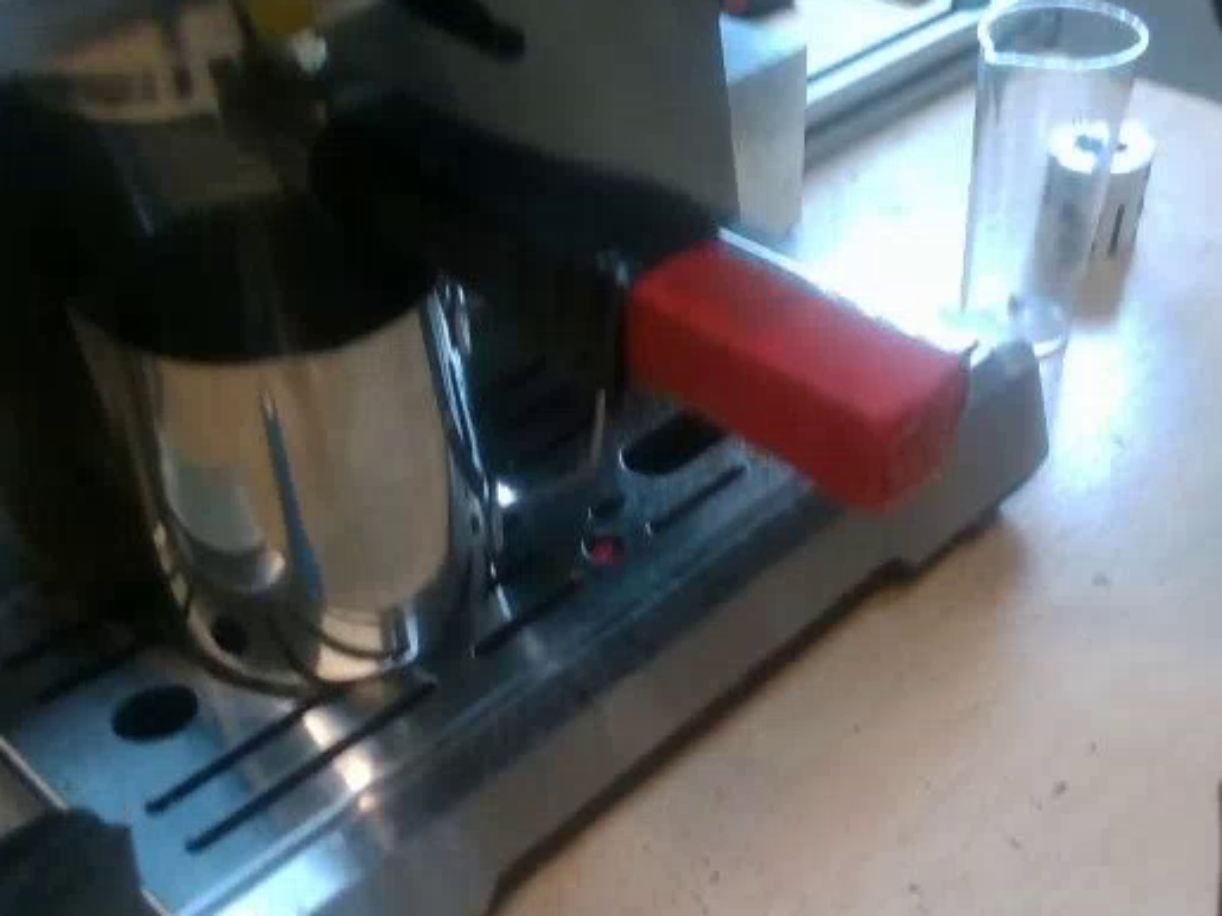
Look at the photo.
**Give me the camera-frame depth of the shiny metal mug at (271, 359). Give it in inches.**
Roughly 10.9 inches.

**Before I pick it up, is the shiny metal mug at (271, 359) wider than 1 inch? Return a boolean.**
True

